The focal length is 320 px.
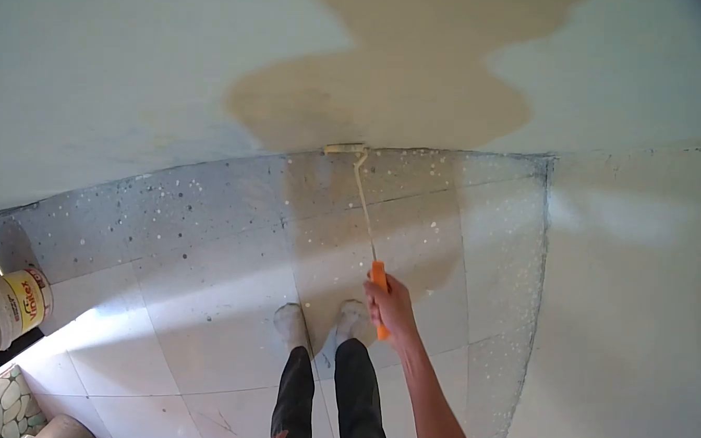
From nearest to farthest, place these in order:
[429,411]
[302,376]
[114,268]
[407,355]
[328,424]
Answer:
[429,411] < [407,355] < [328,424] < [302,376] < [114,268]

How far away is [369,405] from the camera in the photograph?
0.70m

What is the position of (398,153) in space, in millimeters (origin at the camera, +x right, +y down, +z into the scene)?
(164, -220, 1049)

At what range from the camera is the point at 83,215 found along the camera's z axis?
3.185 feet

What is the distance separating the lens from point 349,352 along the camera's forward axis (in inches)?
37.45

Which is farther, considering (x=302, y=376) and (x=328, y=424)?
(x=302, y=376)

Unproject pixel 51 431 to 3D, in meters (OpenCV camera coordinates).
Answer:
(-1.481, 1.032, 0.793)

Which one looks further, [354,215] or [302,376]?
[354,215]

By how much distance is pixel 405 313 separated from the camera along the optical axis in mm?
513

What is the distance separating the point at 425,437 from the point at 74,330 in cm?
149.1

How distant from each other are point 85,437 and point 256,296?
128.5cm

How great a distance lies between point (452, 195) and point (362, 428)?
803 mm

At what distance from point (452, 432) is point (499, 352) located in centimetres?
97.6

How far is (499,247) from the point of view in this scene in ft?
3.71

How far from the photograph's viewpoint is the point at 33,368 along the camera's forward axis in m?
0.92

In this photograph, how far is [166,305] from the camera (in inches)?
39.81

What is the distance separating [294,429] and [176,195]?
33.16 inches

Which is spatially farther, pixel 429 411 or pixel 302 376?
pixel 302 376

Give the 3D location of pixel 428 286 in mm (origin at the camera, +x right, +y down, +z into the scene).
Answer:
(282, 232, 1107)

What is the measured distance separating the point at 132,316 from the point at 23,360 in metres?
1.00

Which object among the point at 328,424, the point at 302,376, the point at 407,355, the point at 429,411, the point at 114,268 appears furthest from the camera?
the point at 114,268

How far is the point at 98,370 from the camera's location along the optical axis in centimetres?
98.7

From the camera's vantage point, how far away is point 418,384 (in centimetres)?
43.5
